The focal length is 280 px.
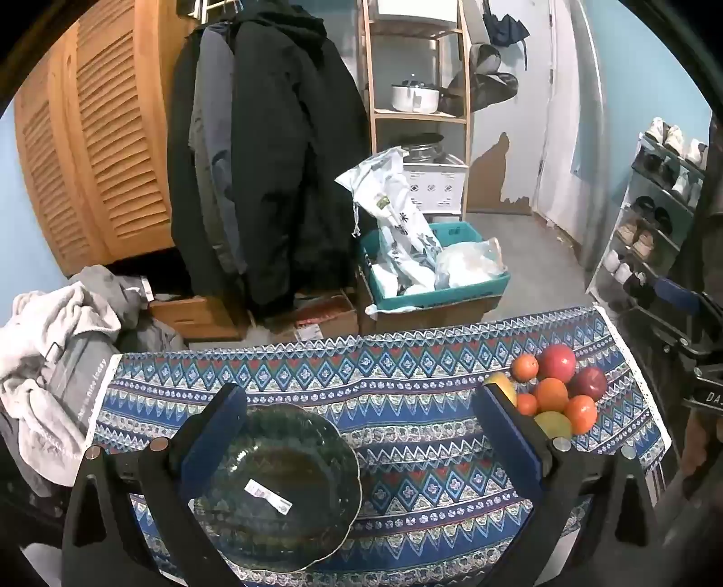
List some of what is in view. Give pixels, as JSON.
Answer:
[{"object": "dark green glass bowl", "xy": [276, 488]}, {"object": "shoe rack", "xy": [651, 217]}]

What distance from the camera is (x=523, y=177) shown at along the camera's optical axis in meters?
1.503

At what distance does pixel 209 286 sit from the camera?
64.2cm

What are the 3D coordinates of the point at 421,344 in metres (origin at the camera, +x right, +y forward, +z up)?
(0.105, 0.461, -0.067)

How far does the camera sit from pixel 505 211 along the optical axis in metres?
1.676

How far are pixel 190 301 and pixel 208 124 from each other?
58.1cm

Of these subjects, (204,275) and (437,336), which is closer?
(437,336)

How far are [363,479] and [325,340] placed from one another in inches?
9.73

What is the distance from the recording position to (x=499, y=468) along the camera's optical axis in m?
0.311

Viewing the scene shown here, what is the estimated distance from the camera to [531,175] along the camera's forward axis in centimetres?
149.2

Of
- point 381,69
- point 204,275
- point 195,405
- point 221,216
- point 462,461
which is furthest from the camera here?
point 381,69

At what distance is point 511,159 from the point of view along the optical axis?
1.419 metres

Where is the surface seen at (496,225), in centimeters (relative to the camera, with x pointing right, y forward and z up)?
(86.2, 155.1, 50.0)

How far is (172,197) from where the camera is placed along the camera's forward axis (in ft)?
1.663

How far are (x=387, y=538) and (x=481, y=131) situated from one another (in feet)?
5.975

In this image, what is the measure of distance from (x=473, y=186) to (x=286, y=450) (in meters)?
1.765

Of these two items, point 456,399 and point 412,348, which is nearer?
point 456,399

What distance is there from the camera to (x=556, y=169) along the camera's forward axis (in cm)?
133.5
